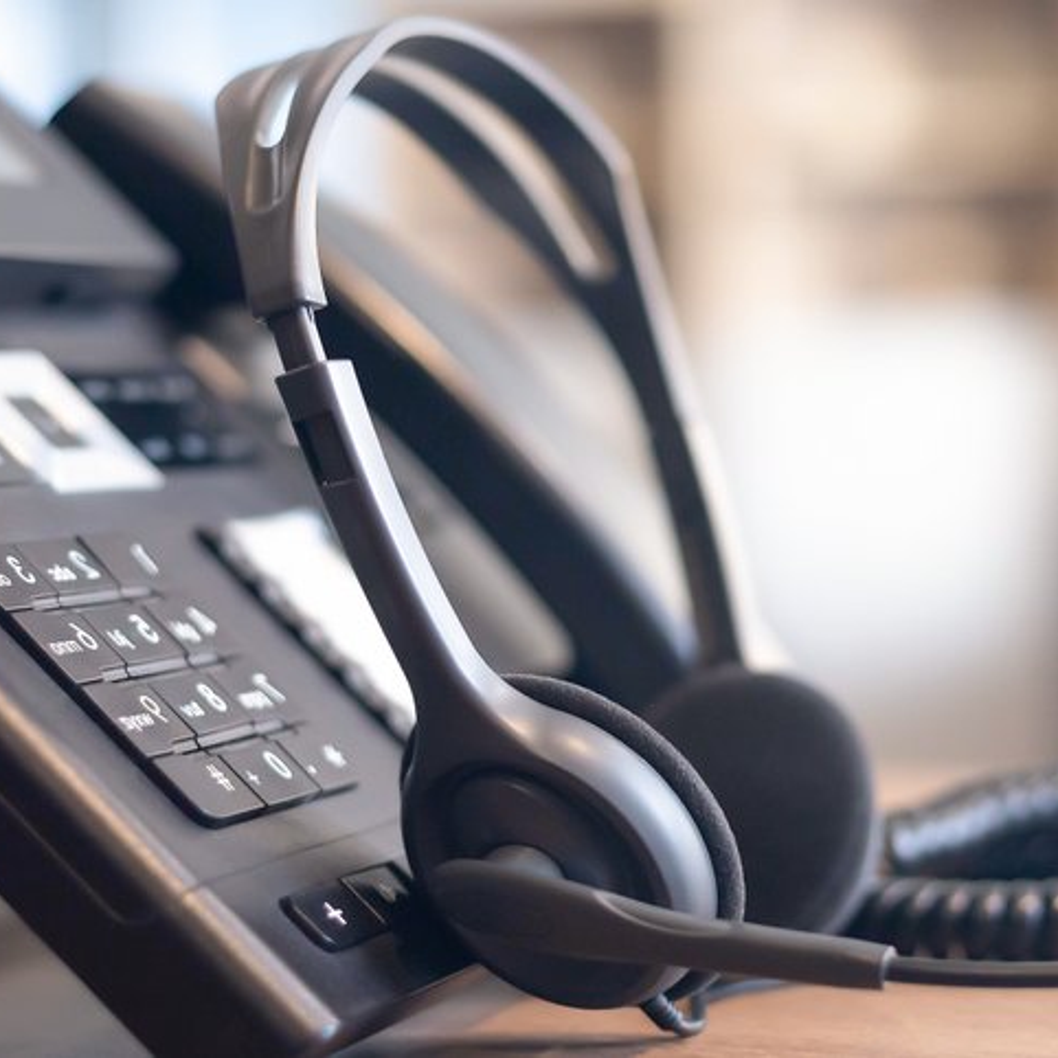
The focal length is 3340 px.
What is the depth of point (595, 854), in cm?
56.3
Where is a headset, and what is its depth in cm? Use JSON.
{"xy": [729, 738], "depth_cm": 64.4}
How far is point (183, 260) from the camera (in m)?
0.766
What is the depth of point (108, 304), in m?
0.724
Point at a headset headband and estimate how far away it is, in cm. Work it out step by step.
Position in the image: (523, 200)
Edges: (290, 58), (745, 646)
Size in pixels = √((745 − 290)² + (646 − 58)²) = 743 px
Actual size ≈ 16.2 cm
Depth = focal length × actual size / size in pixels = 3340 × 16.2 / 743 = 72.8 cm
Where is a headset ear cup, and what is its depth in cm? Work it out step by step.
Position in the image: (672, 775)
Edges: (549, 677), (745, 914)
Size in pixels = √((745 − 549)² + (914 − 677)²) = 308 px
Actual size ≈ 5.3 cm
Depth = focal length × actual size / size in pixels = 3340 × 5.3 / 308 = 57.5 cm
